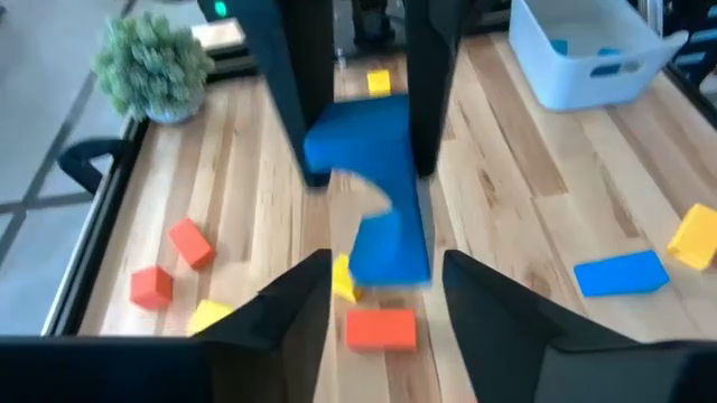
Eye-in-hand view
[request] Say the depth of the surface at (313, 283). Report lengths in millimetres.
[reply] That's 80 millimetres.
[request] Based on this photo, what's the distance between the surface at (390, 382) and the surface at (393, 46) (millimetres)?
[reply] About 465 millimetres, straight-line.
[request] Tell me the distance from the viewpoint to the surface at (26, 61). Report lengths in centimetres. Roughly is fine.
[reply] 250 centimetres.
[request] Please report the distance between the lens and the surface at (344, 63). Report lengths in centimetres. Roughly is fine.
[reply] Its depth is about 57 centimetres.
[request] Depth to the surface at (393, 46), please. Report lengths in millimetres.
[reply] Roughly 555 millimetres.
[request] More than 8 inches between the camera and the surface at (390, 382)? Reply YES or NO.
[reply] YES.
